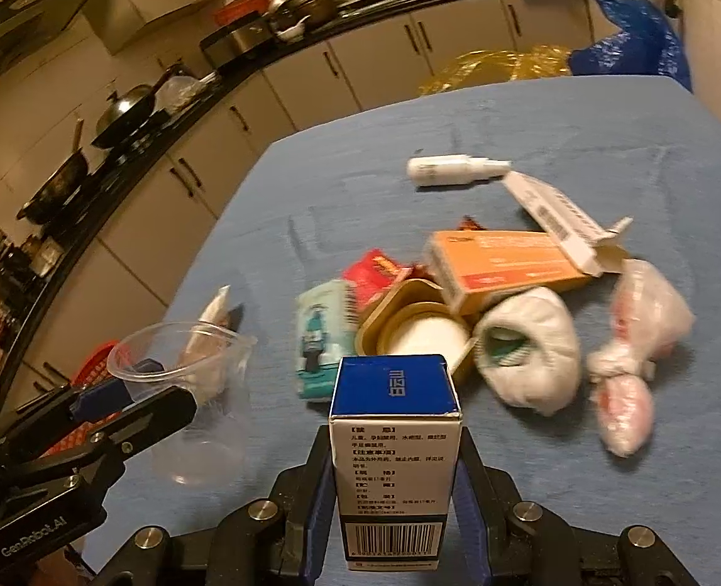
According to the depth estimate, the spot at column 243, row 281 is 404 mm from the camera.
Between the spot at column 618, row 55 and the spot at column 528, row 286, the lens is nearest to the spot at column 528, row 286.
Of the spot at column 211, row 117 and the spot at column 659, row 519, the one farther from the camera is the spot at column 211, row 117.
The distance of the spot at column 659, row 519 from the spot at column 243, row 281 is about 411 mm.
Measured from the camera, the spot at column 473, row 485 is 80 mm away.
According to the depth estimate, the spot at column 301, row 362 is 254 mm from the camera.
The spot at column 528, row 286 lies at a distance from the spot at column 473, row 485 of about 154 mm.
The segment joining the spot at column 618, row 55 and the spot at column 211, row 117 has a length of 1320 mm.
